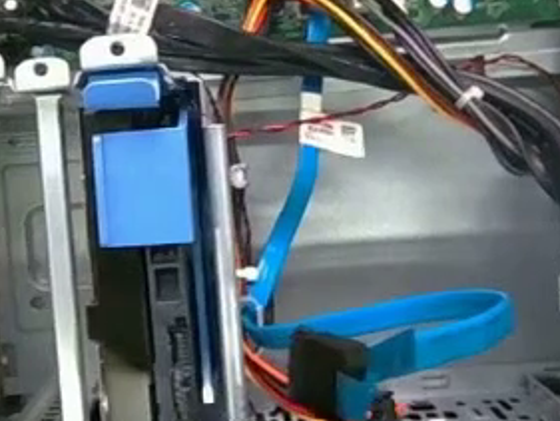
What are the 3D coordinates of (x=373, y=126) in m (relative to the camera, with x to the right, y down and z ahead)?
(0.039, -0.035, 0.339)

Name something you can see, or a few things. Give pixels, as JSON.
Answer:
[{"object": "blue ribbon cable", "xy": [435, 344]}]

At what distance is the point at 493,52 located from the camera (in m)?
0.328

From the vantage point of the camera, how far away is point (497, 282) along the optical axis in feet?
1.143

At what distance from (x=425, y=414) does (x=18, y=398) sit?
0.168m

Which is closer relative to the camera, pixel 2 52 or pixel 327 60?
pixel 327 60

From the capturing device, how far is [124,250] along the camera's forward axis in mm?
182

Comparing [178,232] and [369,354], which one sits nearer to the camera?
[178,232]

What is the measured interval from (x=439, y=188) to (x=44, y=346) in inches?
7.08

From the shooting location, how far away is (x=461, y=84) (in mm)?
264

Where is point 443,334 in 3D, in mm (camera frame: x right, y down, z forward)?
(40, 31, 210)

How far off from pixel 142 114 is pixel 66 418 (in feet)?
0.241

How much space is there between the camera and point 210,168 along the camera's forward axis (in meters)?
0.189

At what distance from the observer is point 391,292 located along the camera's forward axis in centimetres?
34.7

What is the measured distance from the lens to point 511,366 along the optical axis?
0.353 meters

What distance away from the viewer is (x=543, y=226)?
34.8 centimetres

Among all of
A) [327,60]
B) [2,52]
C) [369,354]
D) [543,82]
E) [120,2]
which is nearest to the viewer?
[369,354]

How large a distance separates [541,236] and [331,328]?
155 mm
